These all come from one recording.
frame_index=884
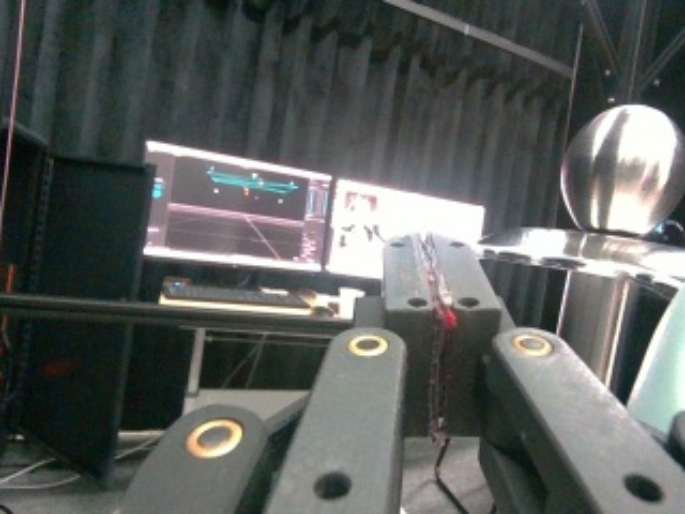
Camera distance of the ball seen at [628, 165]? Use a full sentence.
From the lens, the ball seen at [628, 165] is about 0.11 m away.

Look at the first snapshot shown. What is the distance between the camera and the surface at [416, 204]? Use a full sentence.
Seen from the camera, the surface at [416, 204] lies at a depth of 1.73 m.

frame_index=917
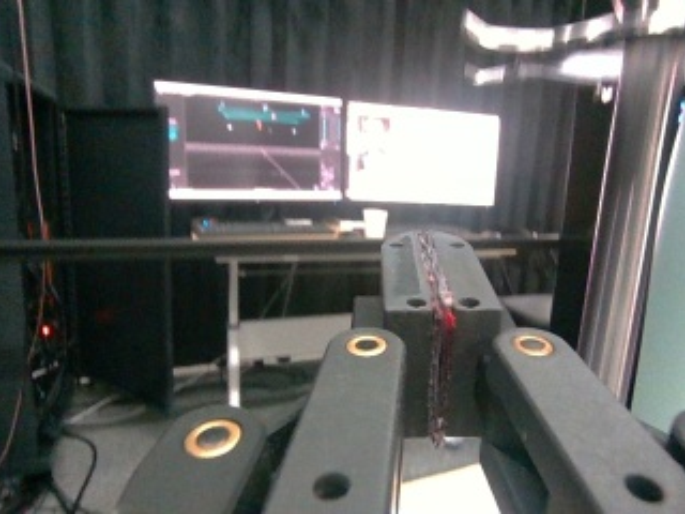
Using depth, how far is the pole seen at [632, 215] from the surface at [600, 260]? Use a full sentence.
The distance of the pole seen at [632, 215] from the surface at [600, 260] is about 0.02 m.

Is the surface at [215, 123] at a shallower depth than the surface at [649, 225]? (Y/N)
N

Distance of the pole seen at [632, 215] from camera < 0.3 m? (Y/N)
Y

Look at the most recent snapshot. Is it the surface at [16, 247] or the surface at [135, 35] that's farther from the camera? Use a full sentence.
Of the surface at [16, 247] and the surface at [135, 35], the one sitting further away is the surface at [135, 35].

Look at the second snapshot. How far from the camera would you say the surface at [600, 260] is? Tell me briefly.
The depth of the surface at [600, 260] is 0.16 m.

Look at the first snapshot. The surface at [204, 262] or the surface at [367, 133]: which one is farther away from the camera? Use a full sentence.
For the surface at [204, 262] versus the surface at [367, 133], the deeper object is the surface at [367, 133].

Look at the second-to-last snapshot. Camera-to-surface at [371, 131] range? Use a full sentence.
The estimated depth of the surface at [371, 131] from the camera is 2.08 m.

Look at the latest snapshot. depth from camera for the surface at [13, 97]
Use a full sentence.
Relative to the camera, the surface at [13, 97] sits at a depth of 1.23 m.

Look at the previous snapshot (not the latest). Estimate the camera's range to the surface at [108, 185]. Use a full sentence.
Measured from the camera, the surface at [108, 185] is 1.53 m away.

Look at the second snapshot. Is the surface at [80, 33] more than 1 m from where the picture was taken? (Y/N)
Y

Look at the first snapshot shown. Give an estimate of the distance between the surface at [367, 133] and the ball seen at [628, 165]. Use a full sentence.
The actual distance between the surface at [367, 133] and the ball seen at [628, 165] is close to 2.03 m.

